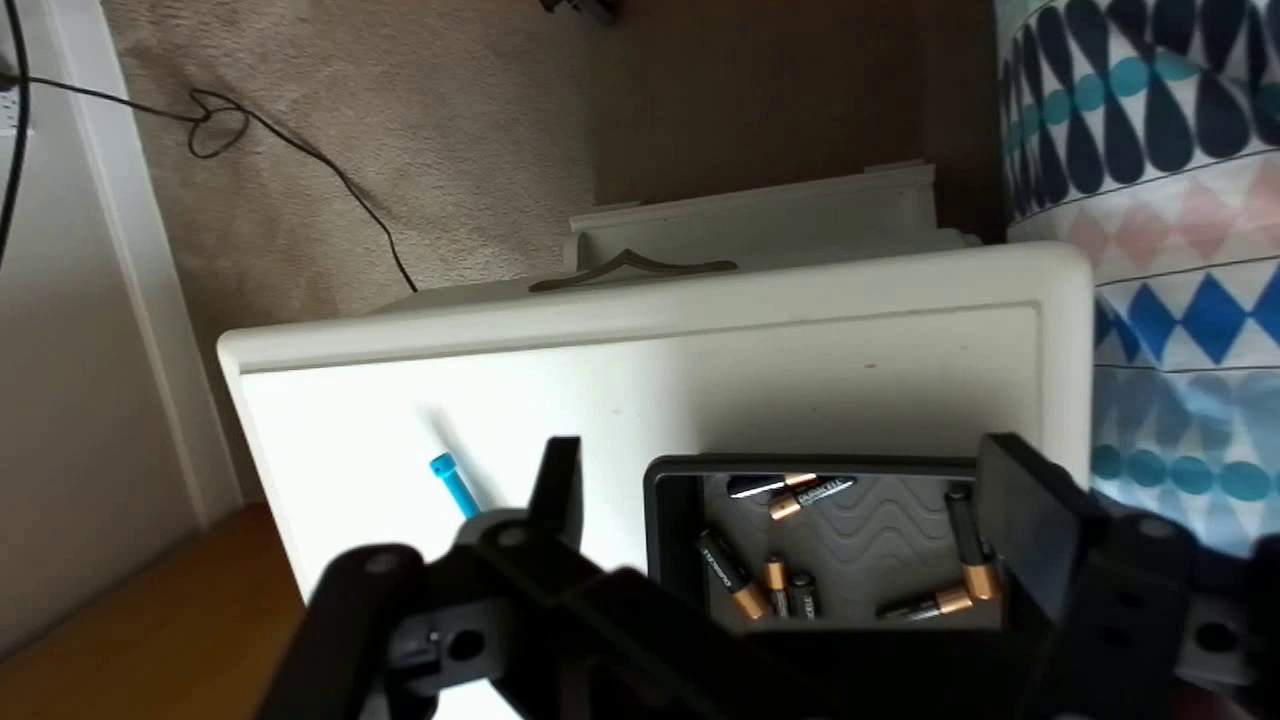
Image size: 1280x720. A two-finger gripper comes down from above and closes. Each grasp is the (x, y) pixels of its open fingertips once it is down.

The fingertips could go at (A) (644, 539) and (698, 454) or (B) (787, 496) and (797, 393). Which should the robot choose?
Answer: B

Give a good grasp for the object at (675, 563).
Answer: [[707, 603], [714, 425]]

